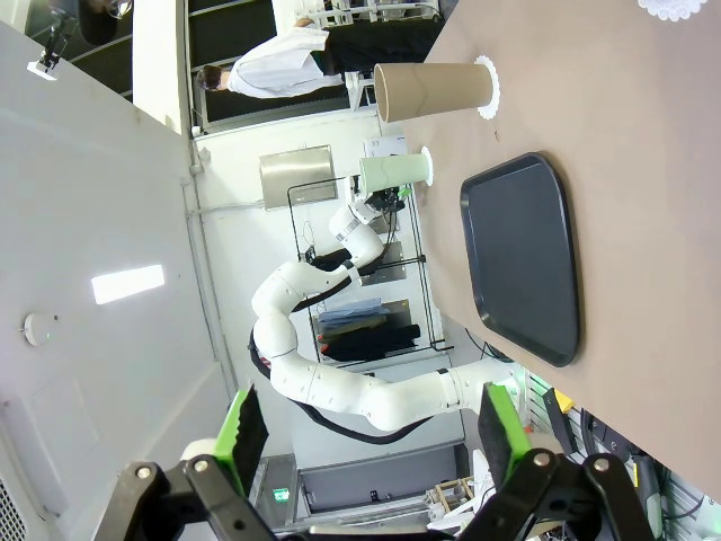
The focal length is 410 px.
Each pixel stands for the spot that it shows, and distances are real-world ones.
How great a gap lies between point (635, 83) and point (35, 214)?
7.939ft

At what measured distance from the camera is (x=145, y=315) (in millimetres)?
2782

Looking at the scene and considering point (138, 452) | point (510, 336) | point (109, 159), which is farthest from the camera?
point (109, 159)

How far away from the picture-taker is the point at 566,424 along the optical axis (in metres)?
0.72

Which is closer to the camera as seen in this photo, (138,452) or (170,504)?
(170,504)

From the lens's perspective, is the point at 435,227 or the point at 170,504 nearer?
the point at 170,504

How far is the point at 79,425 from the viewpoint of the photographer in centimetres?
171.7

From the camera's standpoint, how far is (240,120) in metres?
4.11

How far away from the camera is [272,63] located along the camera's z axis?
2025 millimetres

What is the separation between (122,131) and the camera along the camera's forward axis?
8.683ft

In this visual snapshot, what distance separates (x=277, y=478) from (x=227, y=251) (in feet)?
8.97

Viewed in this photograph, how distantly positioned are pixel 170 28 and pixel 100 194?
2452 millimetres

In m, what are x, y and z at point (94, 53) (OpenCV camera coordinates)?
(-3.153, -2.637, 3.444)

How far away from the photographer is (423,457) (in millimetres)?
4562

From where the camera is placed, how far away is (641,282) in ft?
0.99

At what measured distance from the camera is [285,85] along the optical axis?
229.3 centimetres

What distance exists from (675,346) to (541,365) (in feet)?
0.90

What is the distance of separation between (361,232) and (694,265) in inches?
36.56

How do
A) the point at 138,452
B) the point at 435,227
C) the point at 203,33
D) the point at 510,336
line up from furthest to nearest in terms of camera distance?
the point at 203,33, the point at 138,452, the point at 435,227, the point at 510,336

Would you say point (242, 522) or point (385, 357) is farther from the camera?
point (385, 357)

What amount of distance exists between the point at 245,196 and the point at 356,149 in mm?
1294

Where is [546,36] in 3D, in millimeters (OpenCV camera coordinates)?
(192, -260, 349)

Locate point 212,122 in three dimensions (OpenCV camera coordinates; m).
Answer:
(-1.712, -1.769, 4.098)
